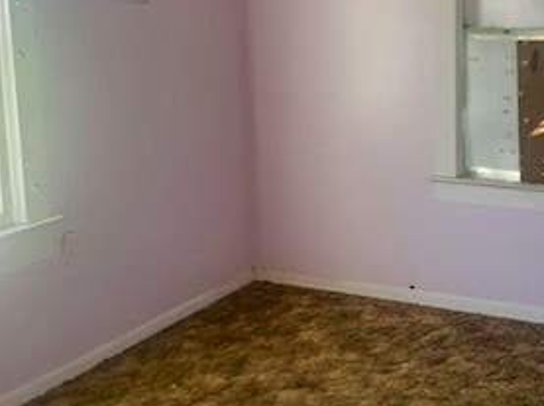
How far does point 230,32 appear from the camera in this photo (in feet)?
14.5

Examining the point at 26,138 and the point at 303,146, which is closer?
the point at 26,138

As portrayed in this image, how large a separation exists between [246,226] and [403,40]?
4.14 feet

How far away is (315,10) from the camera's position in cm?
432

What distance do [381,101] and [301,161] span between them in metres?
0.54

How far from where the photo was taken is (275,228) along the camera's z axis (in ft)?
15.4

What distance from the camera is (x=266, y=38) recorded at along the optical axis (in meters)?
4.49

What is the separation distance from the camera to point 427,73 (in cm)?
409

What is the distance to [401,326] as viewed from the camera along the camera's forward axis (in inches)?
160

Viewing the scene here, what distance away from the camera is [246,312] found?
171 inches

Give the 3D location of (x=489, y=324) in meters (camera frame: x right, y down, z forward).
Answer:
(0.96, 0.54, 4.05)

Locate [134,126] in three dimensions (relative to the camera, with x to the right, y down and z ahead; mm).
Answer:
(-571, -324, 3911)

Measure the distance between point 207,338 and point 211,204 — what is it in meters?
0.68

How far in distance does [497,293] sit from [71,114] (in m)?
2.01

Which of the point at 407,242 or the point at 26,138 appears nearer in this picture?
the point at 26,138

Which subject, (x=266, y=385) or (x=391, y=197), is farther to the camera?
(x=391, y=197)

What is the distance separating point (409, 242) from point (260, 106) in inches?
39.5

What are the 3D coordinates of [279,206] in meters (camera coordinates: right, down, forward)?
(0.04, 0.02, 4.66)

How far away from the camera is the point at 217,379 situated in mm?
3651

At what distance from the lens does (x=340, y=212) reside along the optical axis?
4486 mm

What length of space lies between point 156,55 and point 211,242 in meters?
0.97
